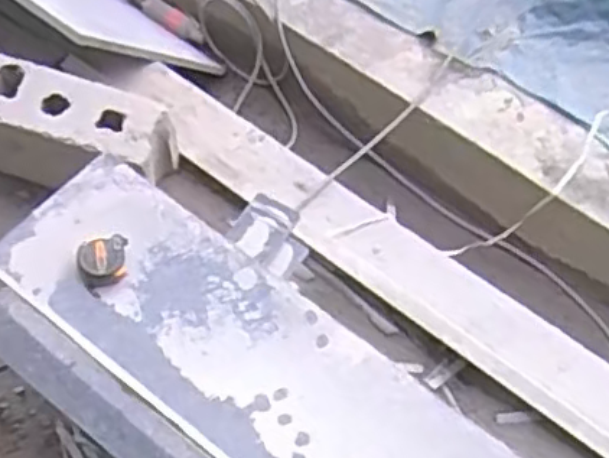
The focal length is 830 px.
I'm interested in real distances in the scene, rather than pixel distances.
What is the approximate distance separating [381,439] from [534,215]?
2.547 ft

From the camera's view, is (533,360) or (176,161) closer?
(533,360)

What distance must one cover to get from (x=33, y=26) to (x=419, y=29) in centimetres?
83.0

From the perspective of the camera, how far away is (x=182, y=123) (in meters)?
1.683

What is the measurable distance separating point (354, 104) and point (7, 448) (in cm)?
96.2

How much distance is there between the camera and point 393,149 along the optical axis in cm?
178.5

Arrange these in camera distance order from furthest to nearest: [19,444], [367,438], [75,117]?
[75,117]
[19,444]
[367,438]

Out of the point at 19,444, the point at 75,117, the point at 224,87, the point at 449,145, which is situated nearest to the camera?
the point at 19,444

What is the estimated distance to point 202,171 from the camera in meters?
1.665

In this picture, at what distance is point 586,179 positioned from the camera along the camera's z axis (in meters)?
1.731

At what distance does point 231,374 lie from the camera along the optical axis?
118.0 centimetres

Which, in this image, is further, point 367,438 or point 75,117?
point 75,117

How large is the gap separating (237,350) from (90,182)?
0.375 metres

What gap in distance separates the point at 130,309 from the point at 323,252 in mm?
431

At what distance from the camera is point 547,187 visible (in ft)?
5.658

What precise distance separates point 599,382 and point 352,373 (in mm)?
499

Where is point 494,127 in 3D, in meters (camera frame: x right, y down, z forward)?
(0.404, -0.215, 1.787)

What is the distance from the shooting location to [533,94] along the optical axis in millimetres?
1835

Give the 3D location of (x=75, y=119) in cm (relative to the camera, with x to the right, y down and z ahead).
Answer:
(-40.7, -19.5, 149.5)

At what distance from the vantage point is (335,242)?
1.537 meters

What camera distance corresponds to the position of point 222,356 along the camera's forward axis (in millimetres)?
1193

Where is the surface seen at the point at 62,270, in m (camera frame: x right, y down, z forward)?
(-0.361, 0.063, 1.243)

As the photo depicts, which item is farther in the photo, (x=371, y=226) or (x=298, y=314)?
(x=371, y=226)
